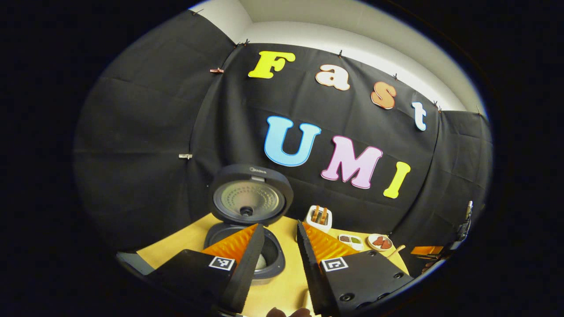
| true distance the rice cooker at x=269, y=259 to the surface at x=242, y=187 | 27.9 cm |
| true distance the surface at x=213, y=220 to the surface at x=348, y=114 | 99.5 cm |
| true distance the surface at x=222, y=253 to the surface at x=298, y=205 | 84.3 cm |
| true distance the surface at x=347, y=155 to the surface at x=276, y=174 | 60.4 cm |
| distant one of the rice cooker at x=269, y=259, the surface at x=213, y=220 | The surface at x=213, y=220 |
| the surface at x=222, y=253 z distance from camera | 7.9 cm |
